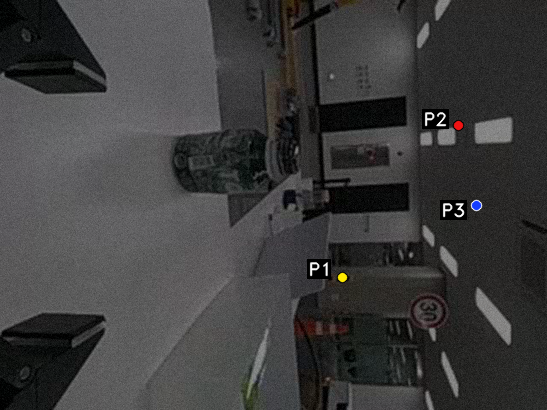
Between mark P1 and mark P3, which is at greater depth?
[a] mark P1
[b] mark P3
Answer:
[a] mark P1
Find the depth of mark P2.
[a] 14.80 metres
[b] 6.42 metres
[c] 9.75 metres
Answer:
[b] 6.42 metres
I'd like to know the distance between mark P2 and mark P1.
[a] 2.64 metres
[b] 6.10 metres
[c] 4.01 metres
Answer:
[c] 4.01 metres
